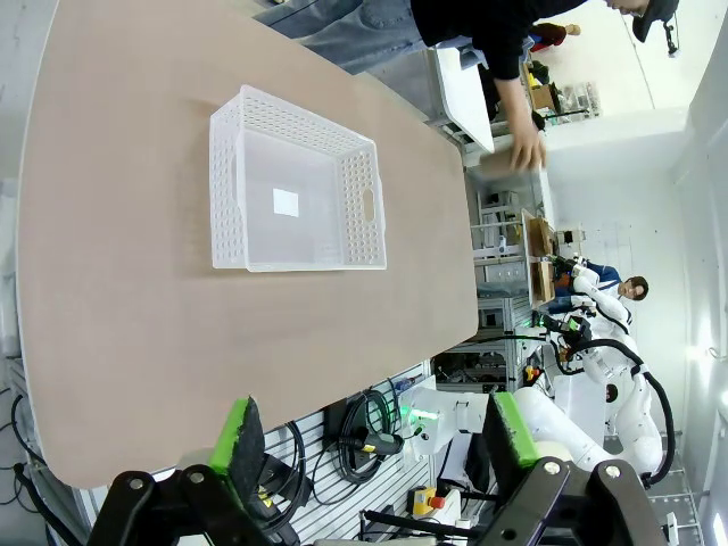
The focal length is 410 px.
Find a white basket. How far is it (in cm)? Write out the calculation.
Pixel: (295, 182)
Edge pixels: (294, 105), (298, 271)
Apparent size = √((298 − 294)² + (271 − 105)²) = 166 px
Actual size ≈ 21.5 cm
Distance from the camera = focal length × actual size ÷ apparent size = 410 × 21.5 ÷ 166 = 53.1 cm
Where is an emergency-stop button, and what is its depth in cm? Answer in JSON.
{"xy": [428, 496], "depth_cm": 108.9}
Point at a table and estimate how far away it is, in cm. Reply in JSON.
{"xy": [125, 297], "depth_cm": 36.4}
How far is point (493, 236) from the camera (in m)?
4.028
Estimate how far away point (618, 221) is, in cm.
403.9
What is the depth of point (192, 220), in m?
0.439
